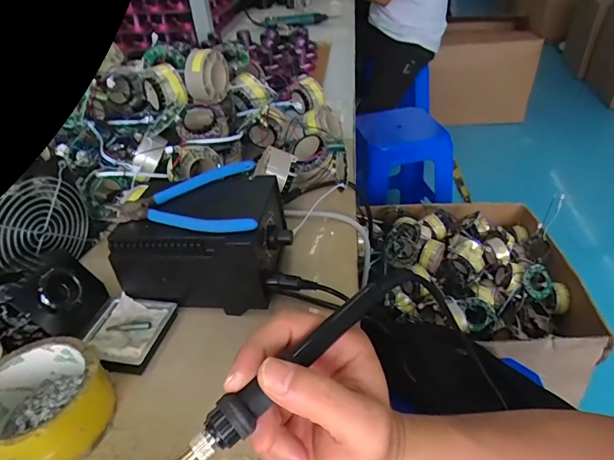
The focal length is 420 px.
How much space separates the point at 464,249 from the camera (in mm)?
866

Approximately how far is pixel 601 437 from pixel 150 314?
1.217 feet

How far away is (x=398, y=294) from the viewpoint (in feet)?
2.708

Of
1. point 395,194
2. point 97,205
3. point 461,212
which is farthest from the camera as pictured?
point 395,194

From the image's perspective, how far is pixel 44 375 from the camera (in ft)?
1.130

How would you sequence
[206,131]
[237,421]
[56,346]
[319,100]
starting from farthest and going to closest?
[319,100]
[206,131]
[56,346]
[237,421]

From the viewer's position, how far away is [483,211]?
1048 millimetres

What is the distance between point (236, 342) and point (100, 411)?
11.6cm

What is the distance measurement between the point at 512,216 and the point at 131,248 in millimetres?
956

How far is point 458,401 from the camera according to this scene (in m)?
0.556

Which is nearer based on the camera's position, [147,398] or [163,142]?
[147,398]

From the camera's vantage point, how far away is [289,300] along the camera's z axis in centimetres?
40.3

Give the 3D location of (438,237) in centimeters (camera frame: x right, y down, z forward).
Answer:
(31.0, 1.8, 98.7)

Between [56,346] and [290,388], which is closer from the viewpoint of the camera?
[290,388]

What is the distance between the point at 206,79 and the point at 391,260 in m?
0.510

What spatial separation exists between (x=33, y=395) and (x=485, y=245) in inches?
34.15

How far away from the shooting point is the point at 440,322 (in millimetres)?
793

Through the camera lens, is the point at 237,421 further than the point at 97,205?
No

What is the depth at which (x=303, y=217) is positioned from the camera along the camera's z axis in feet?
1.677

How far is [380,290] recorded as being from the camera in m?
0.853

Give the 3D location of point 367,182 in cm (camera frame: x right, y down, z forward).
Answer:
(22.2, -17.6, 154.4)

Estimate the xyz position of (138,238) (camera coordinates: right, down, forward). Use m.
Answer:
(-0.147, 0.007, 0.363)

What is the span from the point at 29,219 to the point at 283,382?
34.8cm
